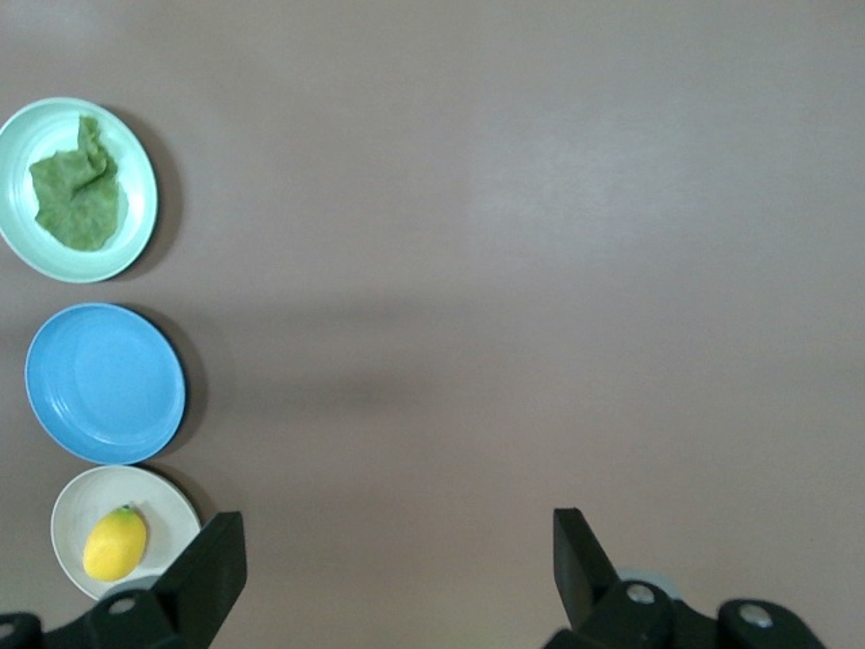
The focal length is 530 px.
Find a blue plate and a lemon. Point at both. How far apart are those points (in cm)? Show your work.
Blue plate: at (103, 375), depth ~ 63.0 cm
Lemon: at (115, 544), depth ~ 61.1 cm
Difference in the image plane ~ 19.9 cm
Depth difference = 63.0 - 61.1 = 1.9 cm
Total distance = sqrt(difference in the image plane**2 + depth difference**2) = sqrt(19.9**2 + 1.9**2) = 20.0 cm
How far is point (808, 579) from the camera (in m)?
0.61
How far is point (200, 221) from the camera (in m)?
0.60
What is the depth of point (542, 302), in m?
0.58
